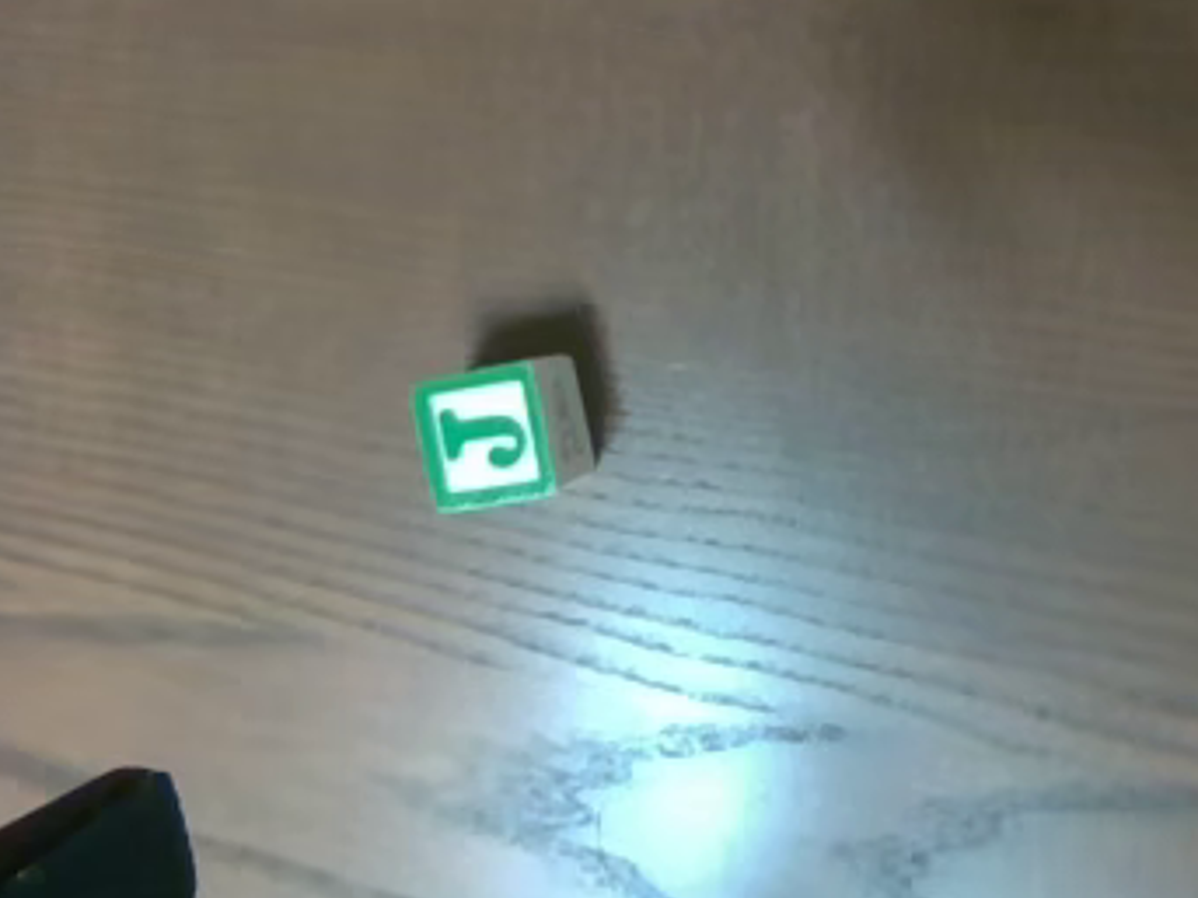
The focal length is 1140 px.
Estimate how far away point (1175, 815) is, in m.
0.260
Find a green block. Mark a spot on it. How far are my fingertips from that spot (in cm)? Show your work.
Where the fingertips would meet: pixel (684, 834), depth ≈ 9.5 cm
Green block: pixel (497, 414), depth ≈ 24.6 cm
Forward = object depth - fingertip depth = 24.6 - 9.5 = 15.1 cm
Right of the fingertips ≈ -4.2 cm
Down from the fingertips ≈ -3.8 cm
Straight-line distance = sqrt(forward^2 + right^2 + down^2) = sqrt(15.1^2 + (-4.2)^2 + (-3.8)^2) = 16.1 cm
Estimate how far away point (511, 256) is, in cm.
27.7
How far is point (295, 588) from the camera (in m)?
0.298
